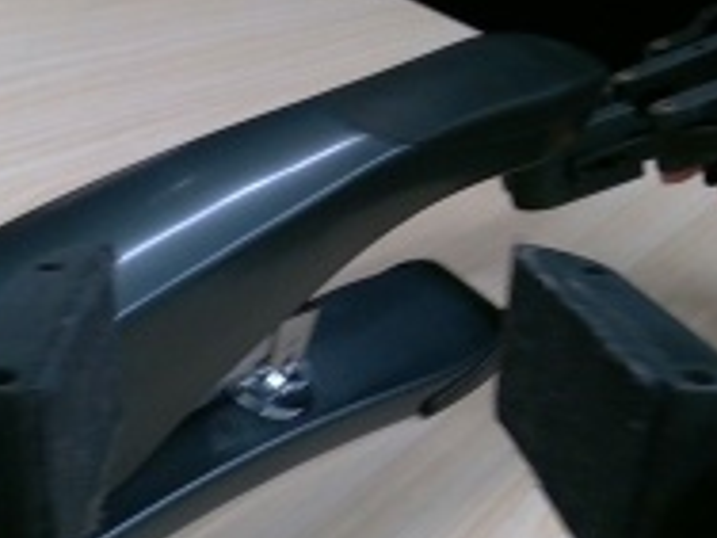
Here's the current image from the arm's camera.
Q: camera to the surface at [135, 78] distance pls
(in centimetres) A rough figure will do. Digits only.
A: 39
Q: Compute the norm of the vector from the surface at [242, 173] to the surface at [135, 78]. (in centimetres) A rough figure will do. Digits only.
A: 25
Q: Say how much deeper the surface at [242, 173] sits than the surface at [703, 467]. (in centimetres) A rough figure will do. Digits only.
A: 8
